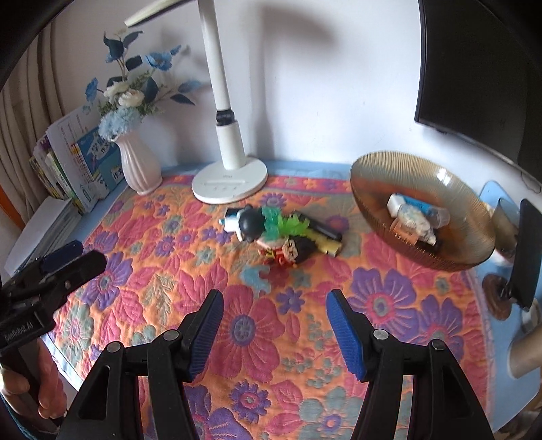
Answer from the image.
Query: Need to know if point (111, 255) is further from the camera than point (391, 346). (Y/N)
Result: Y.
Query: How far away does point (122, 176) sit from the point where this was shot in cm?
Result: Its depth is about 52.6 cm.
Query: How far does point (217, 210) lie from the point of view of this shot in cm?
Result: About 35.3 cm from the camera.
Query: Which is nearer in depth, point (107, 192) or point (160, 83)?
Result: Going with point (160, 83).
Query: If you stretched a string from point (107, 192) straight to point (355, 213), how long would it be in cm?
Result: It's about 65.9 cm.
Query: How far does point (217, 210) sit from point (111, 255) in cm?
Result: 21.9 cm or so.
